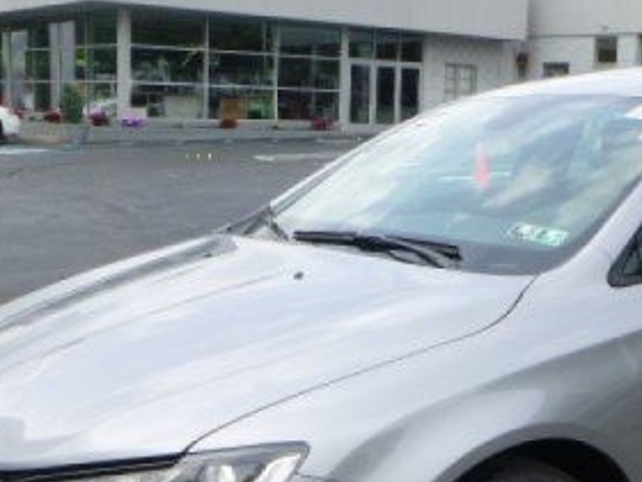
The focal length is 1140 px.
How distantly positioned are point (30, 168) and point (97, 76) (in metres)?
10.0

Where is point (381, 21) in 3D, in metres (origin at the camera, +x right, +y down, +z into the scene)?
(1.66, -5.91, 30.87)

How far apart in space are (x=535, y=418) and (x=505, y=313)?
0.30 metres

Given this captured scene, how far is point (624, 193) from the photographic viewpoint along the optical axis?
312cm

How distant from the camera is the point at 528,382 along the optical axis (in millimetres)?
2602

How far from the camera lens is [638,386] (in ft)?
9.15

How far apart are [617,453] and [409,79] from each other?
31.3 metres

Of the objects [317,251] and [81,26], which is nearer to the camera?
[317,251]

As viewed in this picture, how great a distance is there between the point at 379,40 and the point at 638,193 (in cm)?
3023

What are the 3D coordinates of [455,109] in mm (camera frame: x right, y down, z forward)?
(507, -498, 4281)

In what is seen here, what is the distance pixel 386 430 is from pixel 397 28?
29.8m

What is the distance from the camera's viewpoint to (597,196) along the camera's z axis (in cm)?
318

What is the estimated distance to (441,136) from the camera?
400cm

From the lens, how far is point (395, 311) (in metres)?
2.79

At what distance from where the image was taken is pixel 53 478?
2.41 m

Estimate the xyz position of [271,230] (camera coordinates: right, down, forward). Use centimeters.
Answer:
(-16, -3, 384)

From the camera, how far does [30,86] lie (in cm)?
3377

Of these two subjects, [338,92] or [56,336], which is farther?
[338,92]

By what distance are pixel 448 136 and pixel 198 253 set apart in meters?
0.95

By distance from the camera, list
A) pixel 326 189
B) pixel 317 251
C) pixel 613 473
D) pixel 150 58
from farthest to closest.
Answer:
pixel 150 58 → pixel 326 189 → pixel 317 251 → pixel 613 473

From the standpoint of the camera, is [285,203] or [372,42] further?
[372,42]

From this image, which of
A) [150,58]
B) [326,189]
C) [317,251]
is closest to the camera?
[317,251]

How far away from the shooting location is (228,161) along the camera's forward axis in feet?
69.1
